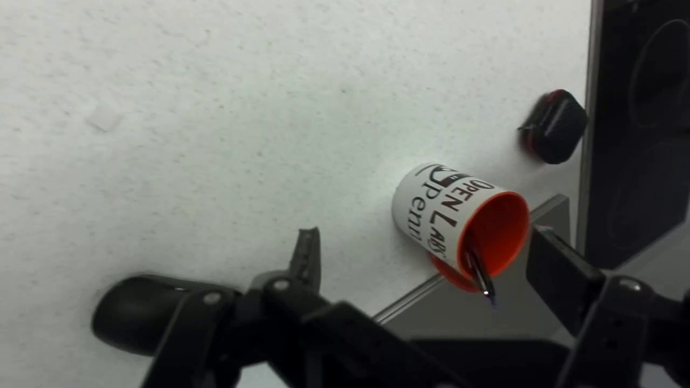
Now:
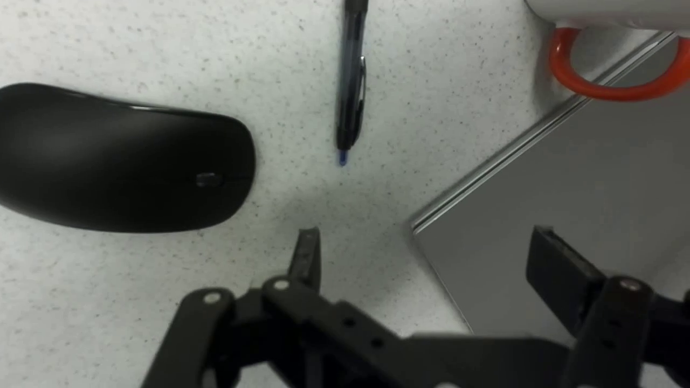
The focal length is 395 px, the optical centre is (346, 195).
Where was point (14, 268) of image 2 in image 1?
[84, 373]
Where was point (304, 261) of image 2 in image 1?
on the gripper
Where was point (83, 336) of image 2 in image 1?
out of view
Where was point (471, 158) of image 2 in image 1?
[374, 309]
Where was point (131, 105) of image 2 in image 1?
[189, 287]
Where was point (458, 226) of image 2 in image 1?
hidden
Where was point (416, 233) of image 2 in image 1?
hidden
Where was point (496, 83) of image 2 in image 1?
[391, 268]
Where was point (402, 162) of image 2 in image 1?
hidden
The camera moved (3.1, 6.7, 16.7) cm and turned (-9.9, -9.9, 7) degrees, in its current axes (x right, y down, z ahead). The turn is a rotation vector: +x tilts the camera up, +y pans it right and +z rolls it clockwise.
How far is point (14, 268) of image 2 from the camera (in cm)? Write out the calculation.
In image 1: (84, 373)
Lens distortion: small
Without the rotation = (84, 373) rotated by (9.9, 9.9, -7) degrees = (201, 307)
Disparity in x = 201 − 14 = 187 px
Pixels from centre = 201 − 346 = -145 px
Depth = (focal length × move right − pixels from centre × move ahead) ÷ disparity = (395 × 3.1 − (-145) × 16.7) ÷ 187 = (1224.5 − (-2421.5)) ÷ 187 = 3646 ÷ 187 = 19.5 cm
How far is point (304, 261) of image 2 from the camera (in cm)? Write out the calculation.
In image 1: it moves with the camera, so can't triangulate
Depth by eye ≈ 13.1 cm
